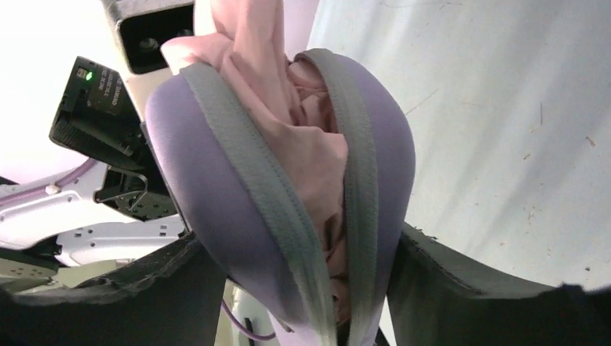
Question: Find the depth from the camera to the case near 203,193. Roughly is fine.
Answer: approximately 0.09 m

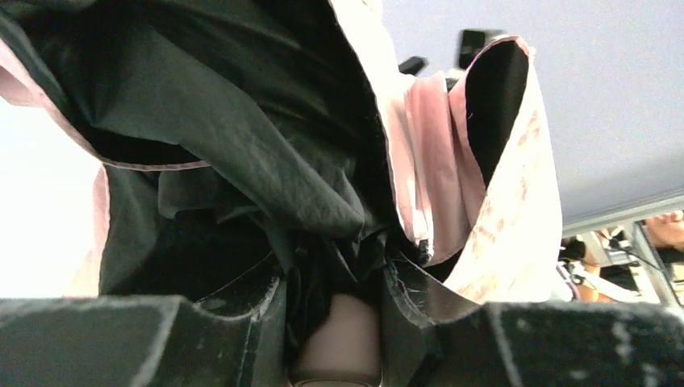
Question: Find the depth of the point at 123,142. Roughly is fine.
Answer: approximately 0.09 m

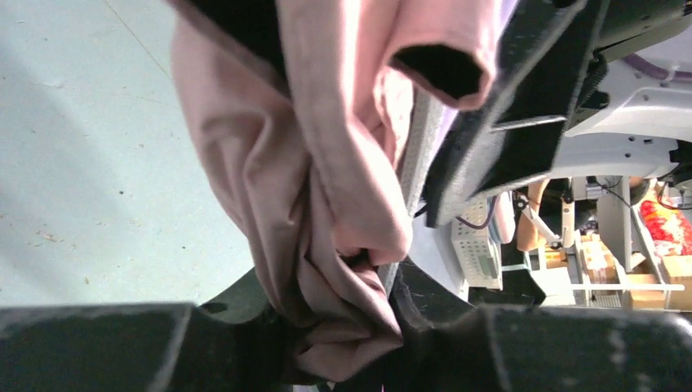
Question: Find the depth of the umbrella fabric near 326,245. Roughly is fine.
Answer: approximately 0.07 m

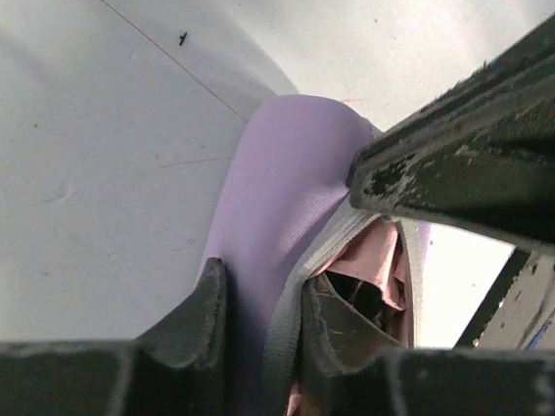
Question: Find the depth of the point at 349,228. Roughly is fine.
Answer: approximately 0.12 m

